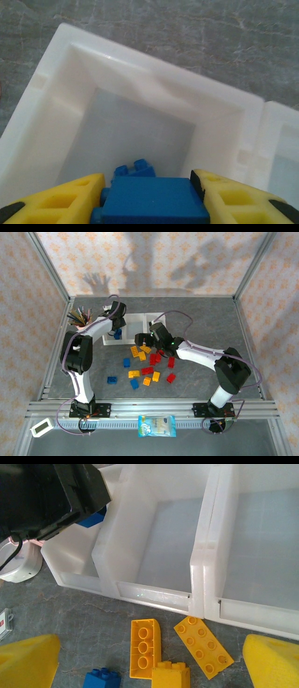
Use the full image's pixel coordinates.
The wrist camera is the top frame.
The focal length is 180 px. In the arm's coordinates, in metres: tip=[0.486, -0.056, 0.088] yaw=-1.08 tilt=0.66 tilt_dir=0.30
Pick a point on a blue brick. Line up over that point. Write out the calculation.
Blue brick: at (154, 200)
Where the gripper would land: (149, 180)
Gap right in the picture: about -0.002 m
Gap up in the picture: about -0.004 m
Picture right, in the arm's axes = (cos(yaw), sin(yaw)) = (cos(-1.08), sin(-1.08)) = (0.471, -0.882)
Picture up, in the arm's axes = (-sin(yaw), cos(yaw)) = (0.882, 0.471)
Move = gap right * picture right + gap up * picture up = -0.002 * (0.471, -0.882) + (-0.004) * (0.882, 0.471) = (-0.004, 0.000) m
Goal = tip + move = (0.486, -0.056) + (-0.004, 0.000) = (0.482, -0.056) m
Length of the move = sqrt((-0.004)^2 + 0.000^2) = 0.004 m
Lined up before the move (within 0.02 m)? 0.004 < 0.02, so yes
